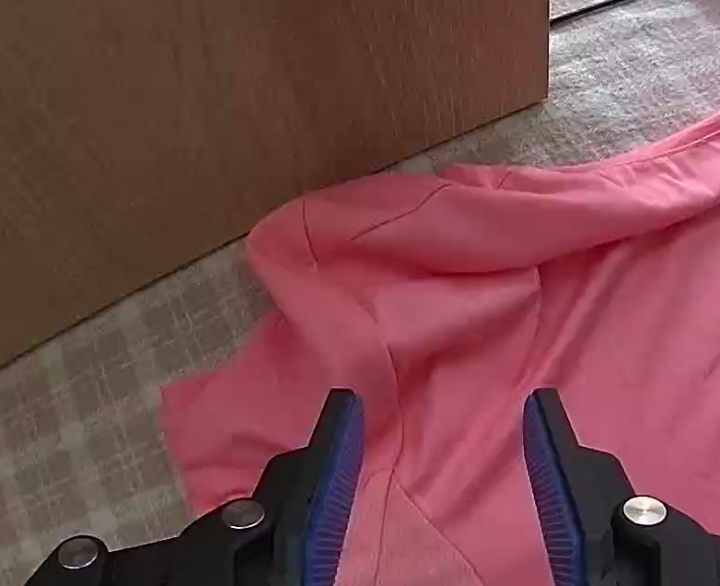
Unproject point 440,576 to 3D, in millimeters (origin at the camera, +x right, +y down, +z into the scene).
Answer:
(27, 108, 194)

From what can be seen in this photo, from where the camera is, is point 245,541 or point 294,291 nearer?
point 245,541

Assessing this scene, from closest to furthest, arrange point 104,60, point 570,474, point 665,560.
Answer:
point 665,560
point 570,474
point 104,60

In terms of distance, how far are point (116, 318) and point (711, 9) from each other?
0.384 metres

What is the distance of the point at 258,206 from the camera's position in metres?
0.250

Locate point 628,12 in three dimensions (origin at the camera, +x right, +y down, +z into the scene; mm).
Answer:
(155, -166, 278)

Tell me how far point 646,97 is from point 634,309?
0.390ft

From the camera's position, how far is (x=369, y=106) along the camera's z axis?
8.76 inches

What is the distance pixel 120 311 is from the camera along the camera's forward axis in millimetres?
257

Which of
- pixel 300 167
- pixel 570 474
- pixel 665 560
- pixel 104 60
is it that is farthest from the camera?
pixel 300 167

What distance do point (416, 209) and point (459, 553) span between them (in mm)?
131

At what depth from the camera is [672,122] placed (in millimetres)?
241

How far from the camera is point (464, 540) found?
19.5 centimetres

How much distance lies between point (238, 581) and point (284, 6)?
16.9 cm

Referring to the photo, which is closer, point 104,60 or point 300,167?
point 104,60

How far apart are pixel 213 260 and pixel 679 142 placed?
0.225 m

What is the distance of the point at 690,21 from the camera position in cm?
26.9

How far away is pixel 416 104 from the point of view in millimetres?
230

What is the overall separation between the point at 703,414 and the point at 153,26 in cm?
25.0

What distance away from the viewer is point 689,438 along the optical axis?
0.634ft

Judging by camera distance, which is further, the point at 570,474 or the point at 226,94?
the point at 226,94

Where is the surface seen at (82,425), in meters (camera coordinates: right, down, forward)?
(-0.133, 0.063, 0.240)

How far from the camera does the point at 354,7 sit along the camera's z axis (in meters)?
0.180
